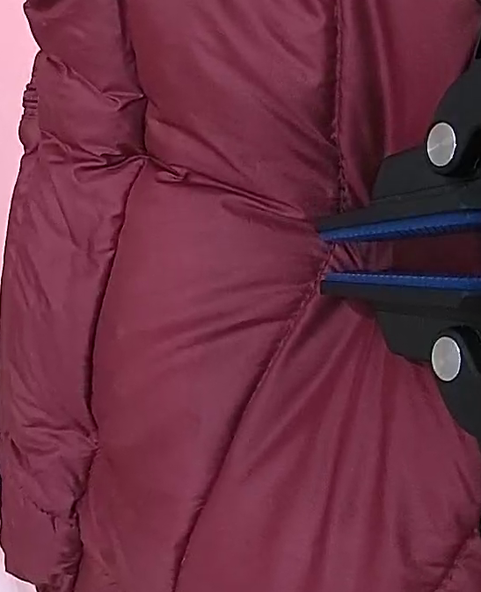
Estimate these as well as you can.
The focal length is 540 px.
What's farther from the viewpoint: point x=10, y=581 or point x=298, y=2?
point x=10, y=581
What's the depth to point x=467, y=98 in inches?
2.8 inches
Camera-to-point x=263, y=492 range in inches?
5.7 inches
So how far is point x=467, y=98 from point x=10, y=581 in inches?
23.4 inches
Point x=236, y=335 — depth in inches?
5.8 inches
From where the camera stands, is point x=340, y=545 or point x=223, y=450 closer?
point x=340, y=545
